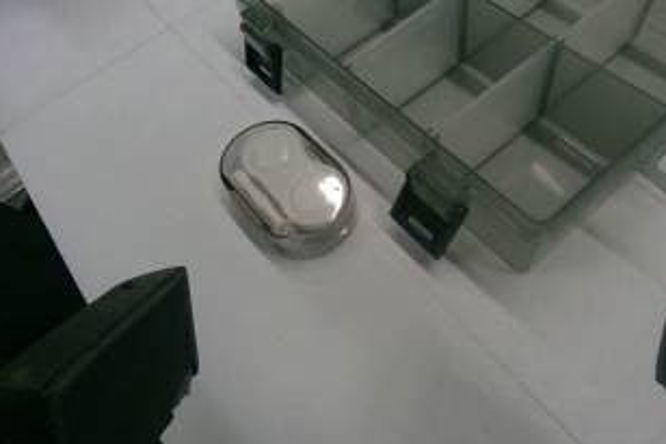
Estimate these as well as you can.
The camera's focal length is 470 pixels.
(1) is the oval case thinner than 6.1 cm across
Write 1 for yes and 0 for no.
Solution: 1
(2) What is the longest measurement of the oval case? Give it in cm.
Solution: 6.6 cm.
